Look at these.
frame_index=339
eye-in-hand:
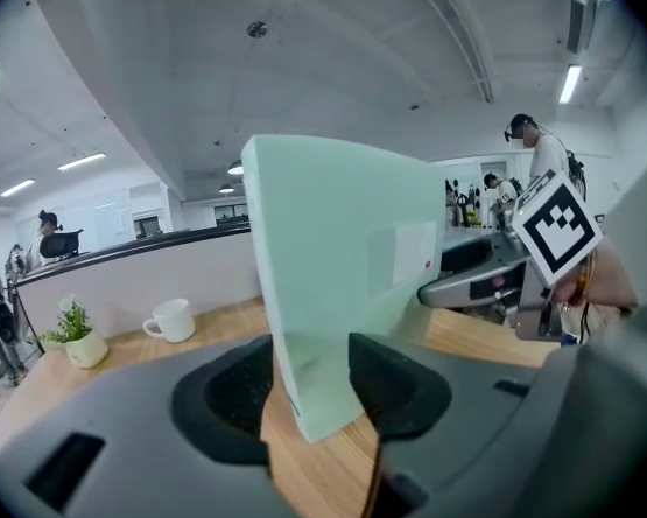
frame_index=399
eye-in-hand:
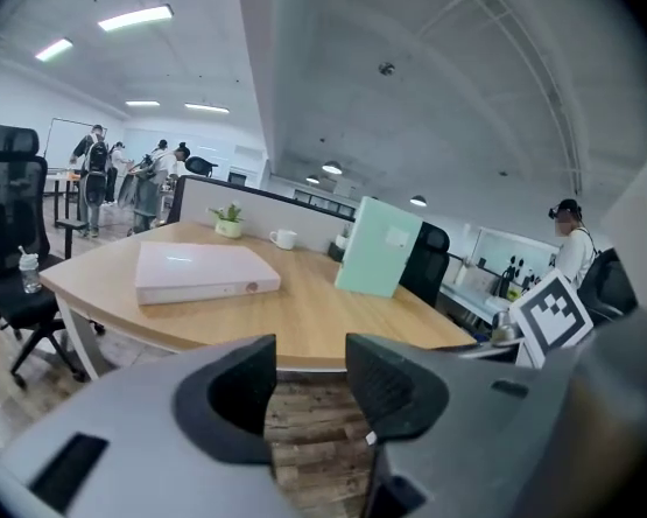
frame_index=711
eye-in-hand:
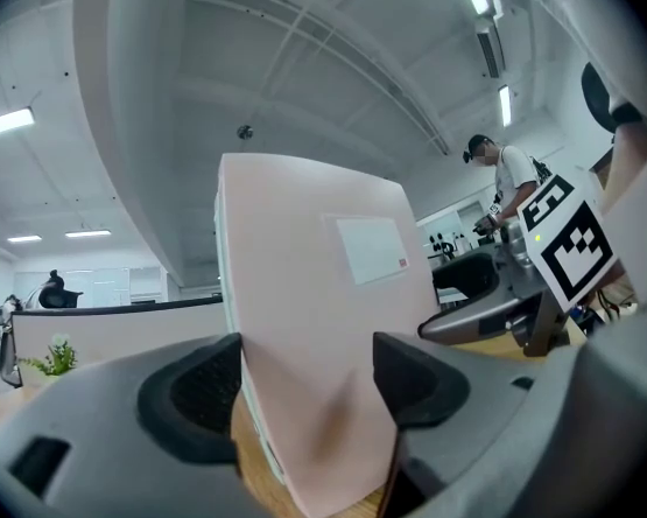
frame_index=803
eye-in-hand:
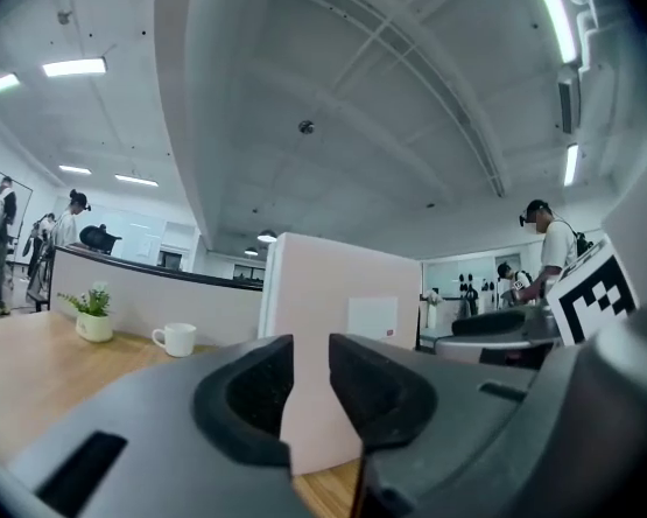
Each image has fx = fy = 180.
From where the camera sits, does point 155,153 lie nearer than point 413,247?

yes

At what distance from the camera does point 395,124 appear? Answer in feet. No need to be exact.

7 ft from the camera.

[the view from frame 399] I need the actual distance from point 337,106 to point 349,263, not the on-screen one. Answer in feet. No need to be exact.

Around 13 ft.

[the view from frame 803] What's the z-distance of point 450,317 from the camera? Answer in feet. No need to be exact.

It's roughly 5 ft from the lens.

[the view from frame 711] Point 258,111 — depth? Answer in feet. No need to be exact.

The camera is 6 ft from point 258,111.

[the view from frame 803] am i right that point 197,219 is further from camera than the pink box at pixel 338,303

yes

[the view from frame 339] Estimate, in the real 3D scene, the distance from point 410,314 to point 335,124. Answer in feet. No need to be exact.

My estimate is 16 ft.

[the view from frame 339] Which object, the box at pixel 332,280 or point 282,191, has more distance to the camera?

Looks like the box at pixel 332,280.

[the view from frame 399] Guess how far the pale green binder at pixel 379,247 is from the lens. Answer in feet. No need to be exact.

That's 2 ft.

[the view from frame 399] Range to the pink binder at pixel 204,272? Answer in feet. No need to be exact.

1 ft, roughly.

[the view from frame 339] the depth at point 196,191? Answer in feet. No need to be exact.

Point 196,191 sits about 14 ft away.

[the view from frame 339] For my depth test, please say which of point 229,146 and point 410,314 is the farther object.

Point 229,146 sits farther back.

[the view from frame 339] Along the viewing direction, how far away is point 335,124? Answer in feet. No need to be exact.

Approximately 12 ft.

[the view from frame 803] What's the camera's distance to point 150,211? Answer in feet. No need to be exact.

The depth is 10 ft.

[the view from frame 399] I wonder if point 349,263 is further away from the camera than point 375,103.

no

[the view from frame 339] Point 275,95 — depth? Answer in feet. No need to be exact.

Point 275,95 sits about 8 ft away.

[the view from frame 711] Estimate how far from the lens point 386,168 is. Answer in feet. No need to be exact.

Point 386,168 sits about 13 ft away.

